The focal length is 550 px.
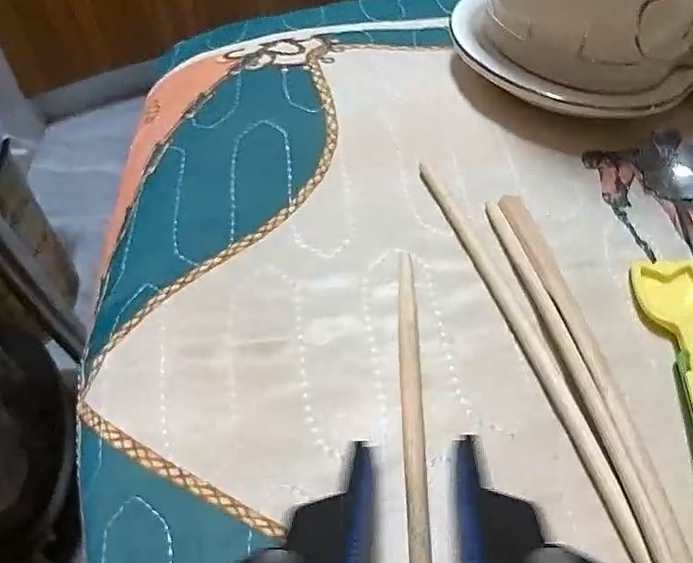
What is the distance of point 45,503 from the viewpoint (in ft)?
1.568

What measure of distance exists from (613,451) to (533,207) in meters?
0.084

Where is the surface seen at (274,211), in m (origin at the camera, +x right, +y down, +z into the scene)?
(-0.023, -0.022, 0.175)

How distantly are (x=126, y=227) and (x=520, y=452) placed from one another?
0.481ft

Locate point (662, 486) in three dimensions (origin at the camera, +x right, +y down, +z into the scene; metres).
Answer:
(0.078, 0.051, 0.114)

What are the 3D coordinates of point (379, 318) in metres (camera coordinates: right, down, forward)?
(0.009, 0.010, 0.150)

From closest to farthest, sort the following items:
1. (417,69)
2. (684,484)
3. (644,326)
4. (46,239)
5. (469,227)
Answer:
(684,484)
(644,326)
(469,227)
(417,69)
(46,239)

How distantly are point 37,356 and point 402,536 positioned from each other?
0.567 meters

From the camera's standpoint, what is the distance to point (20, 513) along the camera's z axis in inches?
18.79

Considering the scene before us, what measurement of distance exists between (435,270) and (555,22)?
3.68 inches

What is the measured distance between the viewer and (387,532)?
117 mm

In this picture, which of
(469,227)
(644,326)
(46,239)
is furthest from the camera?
(46,239)

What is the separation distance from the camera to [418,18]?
242 mm

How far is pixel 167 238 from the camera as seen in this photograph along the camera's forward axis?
0.170 meters

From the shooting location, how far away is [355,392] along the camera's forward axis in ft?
0.452

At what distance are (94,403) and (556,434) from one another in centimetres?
12.5

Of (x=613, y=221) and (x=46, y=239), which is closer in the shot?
(x=613, y=221)

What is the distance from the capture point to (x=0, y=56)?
90.9 cm

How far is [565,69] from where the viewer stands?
17.2 cm

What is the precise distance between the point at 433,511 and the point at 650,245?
0.358 feet

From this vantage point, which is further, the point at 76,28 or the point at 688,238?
the point at 76,28

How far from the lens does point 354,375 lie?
141 mm

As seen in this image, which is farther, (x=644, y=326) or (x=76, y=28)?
(x=76, y=28)
